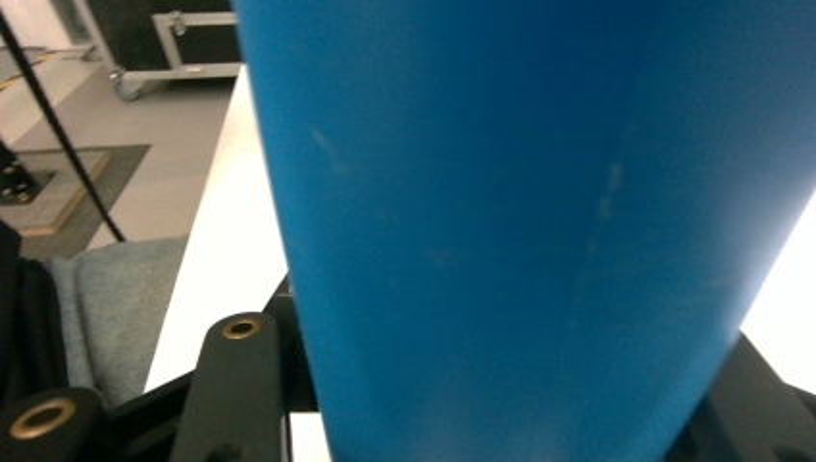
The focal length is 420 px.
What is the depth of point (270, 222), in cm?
26.7
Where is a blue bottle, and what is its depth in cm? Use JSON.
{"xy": [537, 222], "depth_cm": 4.1}
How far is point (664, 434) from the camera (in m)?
0.065
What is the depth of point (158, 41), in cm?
153.2
